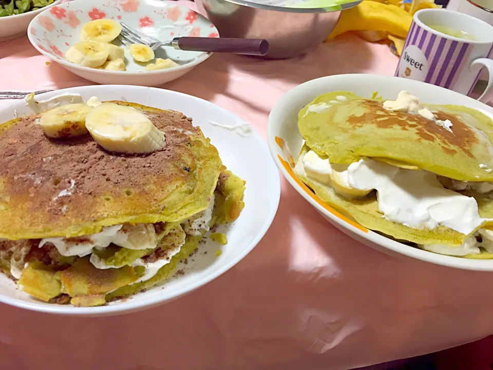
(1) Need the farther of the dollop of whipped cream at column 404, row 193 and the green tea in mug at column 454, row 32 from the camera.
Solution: the green tea in mug
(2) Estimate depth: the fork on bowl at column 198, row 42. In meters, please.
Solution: 0.510 m
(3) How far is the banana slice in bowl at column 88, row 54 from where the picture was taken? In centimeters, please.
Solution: 51.8 cm
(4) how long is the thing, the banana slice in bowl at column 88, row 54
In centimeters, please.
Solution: 4.4 cm
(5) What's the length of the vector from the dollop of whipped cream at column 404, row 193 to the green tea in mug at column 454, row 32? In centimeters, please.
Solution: 25.9 cm
